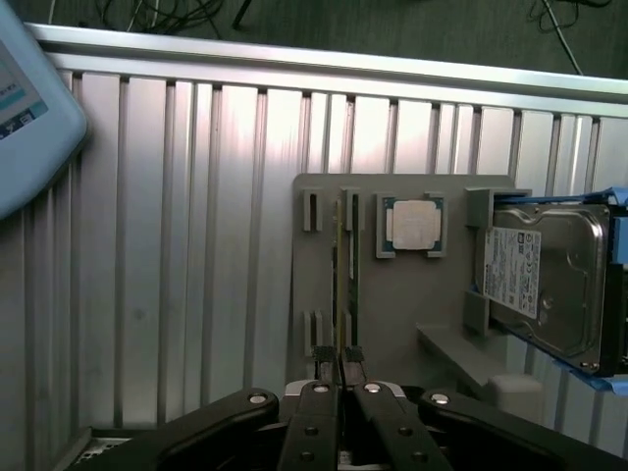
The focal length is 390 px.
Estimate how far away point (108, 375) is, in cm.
35.2
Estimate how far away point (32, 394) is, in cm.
34.7
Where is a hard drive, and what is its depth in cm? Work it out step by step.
Position in the image: (552, 285)
Edge pixels: (553, 204), (553, 355)
Size in the image = 355 - 204 = 151 px
Real size ≈ 10.0 cm
Depth = focal length × real size / size in the image = 390 × 10.0 / 151 = 25.8 cm
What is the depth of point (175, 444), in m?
0.080
